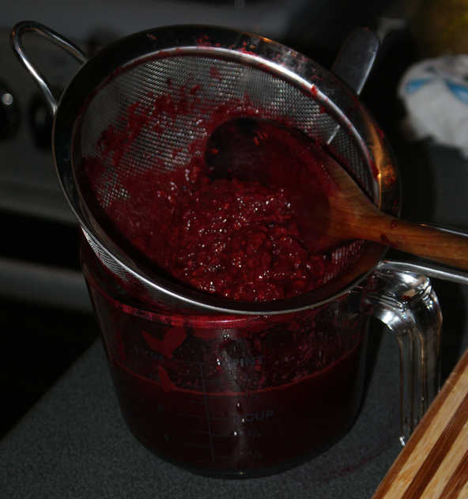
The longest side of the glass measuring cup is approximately 159 mm.
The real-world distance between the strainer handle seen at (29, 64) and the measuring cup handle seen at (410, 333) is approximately 230 mm.
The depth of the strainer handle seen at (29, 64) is 505 mm.
